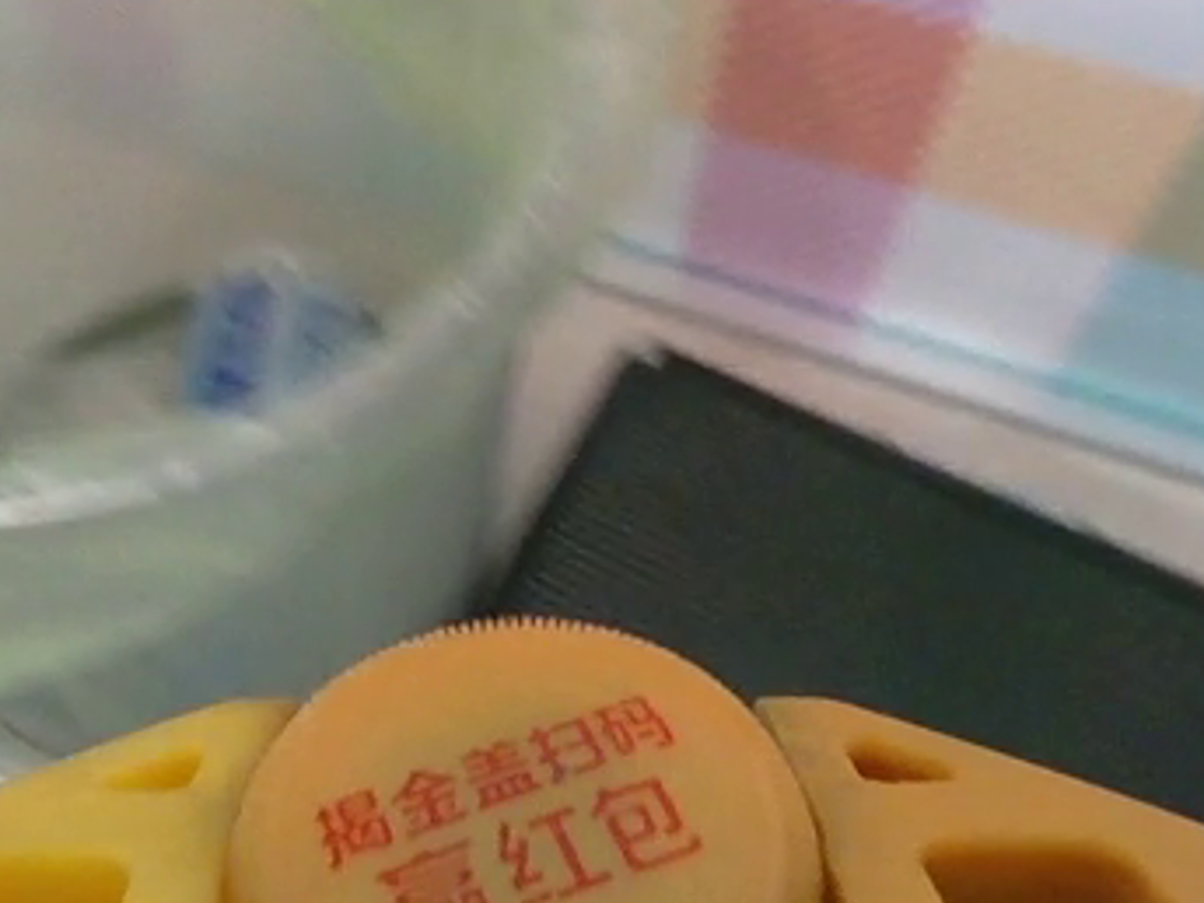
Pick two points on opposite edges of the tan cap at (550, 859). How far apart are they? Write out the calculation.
Physical span ≈ 2.9 cm
Endpoints: (232, 859), (817, 859)
Span in pixels = 817 - 232 = 585 px
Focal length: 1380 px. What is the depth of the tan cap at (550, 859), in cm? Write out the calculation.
Distance = focal length * physical span / span in pixels = 1380 * 2.9 / 585 = 6.8 cm
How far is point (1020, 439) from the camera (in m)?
0.61
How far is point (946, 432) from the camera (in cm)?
60.9
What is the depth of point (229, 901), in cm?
6.9
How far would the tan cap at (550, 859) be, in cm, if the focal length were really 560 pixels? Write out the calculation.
Distance = focal length * physical span / span in pixels = 560 * 2.9 / 585 = 2.8 cm
